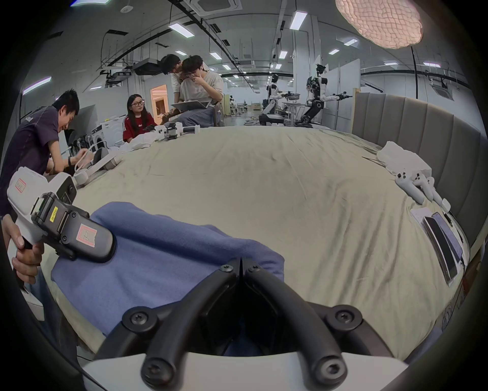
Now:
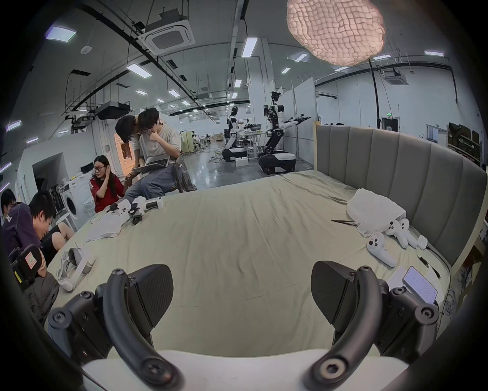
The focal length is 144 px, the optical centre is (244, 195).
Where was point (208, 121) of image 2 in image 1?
[247, 90]
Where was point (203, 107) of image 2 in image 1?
[244, 74]
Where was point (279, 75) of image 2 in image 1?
[326, 55]
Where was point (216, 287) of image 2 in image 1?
[247, 164]
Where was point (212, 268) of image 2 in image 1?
[244, 155]
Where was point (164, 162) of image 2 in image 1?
[205, 104]
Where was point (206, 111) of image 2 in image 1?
[247, 79]
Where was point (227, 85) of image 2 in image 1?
[271, 55]
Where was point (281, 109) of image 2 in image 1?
[325, 82]
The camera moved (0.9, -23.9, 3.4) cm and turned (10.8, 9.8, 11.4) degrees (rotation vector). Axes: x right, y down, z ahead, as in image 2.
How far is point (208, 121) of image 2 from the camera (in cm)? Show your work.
In image 1: (247, 90)
Lens distortion: too large to triangulate
Depth ≈ 643.1 cm
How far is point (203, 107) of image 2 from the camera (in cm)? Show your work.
In image 1: (244, 74)
Lens distortion: too large to triangulate
Depth ≈ 619.8 cm
